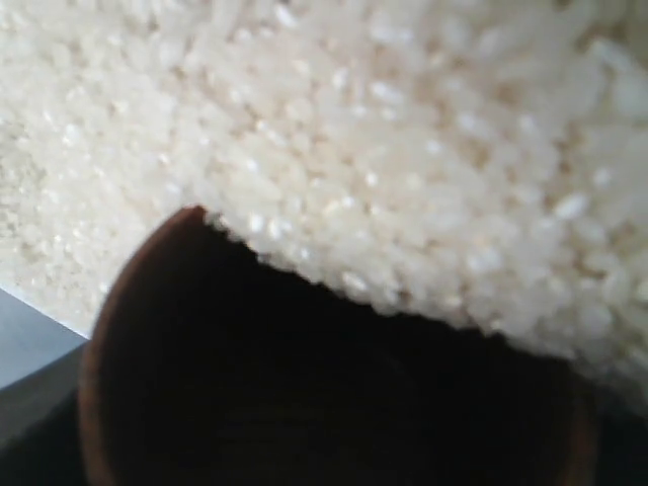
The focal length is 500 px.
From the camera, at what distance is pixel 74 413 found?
72mm

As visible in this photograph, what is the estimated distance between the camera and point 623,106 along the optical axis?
0.046 m

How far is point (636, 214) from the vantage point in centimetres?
5.4

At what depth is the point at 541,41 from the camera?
4.4cm

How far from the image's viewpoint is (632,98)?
4.5cm

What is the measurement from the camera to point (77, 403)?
0.073m

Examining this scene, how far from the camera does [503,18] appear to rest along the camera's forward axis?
4.4 centimetres

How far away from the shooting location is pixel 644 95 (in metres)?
0.044

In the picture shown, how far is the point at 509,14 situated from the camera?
0.142 ft
